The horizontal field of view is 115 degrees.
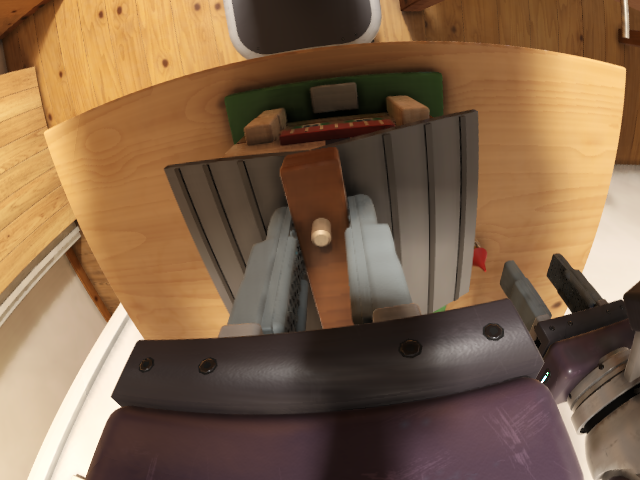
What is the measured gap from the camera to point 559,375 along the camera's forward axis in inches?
5.99

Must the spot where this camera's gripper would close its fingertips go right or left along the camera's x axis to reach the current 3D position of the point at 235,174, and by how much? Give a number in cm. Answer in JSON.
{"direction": "left", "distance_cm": 4.6}

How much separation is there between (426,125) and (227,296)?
17.6cm

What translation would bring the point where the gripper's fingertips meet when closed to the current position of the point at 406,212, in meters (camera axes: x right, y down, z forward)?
(0.043, -0.008, 0.013)

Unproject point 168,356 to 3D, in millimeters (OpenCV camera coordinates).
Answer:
(-36, 28, 67)

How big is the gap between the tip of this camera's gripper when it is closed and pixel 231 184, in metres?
0.054

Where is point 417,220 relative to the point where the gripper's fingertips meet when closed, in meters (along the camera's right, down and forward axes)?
(0.051, -0.004, 0.018)

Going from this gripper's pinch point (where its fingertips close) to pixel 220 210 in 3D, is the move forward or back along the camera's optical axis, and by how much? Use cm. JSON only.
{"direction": "forward", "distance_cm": 2.0}

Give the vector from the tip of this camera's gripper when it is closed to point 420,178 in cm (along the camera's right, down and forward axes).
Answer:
(5.0, -2.5, 0.6)

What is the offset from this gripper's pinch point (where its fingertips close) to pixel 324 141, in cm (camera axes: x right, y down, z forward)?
(0.0, -5.7, 4.7)

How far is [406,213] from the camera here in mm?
166

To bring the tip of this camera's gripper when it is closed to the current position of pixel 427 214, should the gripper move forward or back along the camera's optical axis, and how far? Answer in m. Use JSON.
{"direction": "forward", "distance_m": 0.019}

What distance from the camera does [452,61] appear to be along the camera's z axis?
0.826ft

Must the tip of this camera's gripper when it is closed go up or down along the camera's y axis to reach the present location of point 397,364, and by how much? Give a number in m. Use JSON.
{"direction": "down", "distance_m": 0.030}

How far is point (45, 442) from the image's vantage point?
0.335 meters

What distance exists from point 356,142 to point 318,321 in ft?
0.373

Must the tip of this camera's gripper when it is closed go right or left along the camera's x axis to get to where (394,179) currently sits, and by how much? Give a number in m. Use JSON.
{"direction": "right", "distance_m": 0.034}

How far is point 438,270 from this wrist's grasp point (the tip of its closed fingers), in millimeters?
91

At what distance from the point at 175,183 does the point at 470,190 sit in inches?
7.06

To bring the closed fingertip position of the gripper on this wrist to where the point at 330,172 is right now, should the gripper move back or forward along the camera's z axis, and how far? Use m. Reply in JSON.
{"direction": "back", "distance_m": 0.031}
